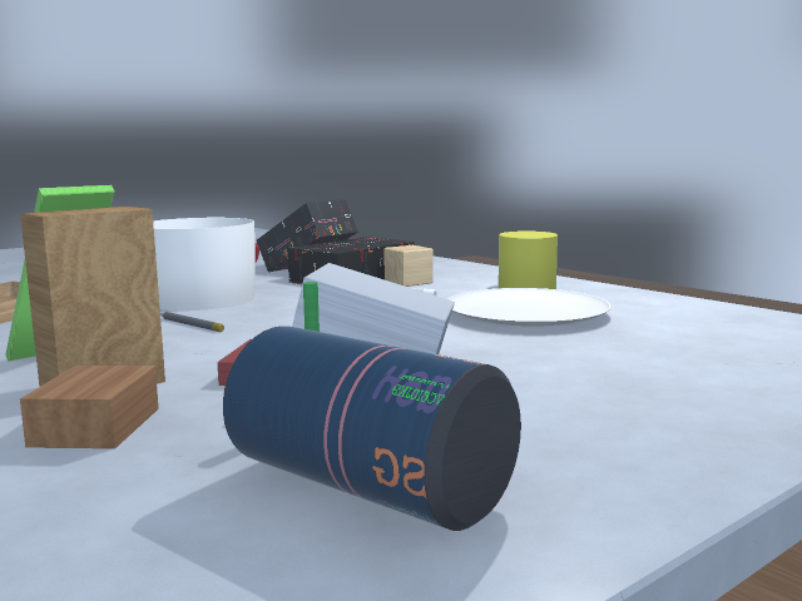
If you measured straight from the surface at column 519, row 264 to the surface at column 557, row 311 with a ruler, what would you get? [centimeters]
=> 9.2
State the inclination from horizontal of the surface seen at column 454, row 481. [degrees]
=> 90
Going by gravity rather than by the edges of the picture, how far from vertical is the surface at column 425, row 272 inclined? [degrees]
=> 0
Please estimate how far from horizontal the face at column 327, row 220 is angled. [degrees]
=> 62
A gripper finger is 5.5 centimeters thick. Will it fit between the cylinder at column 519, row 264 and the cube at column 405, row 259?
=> Yes
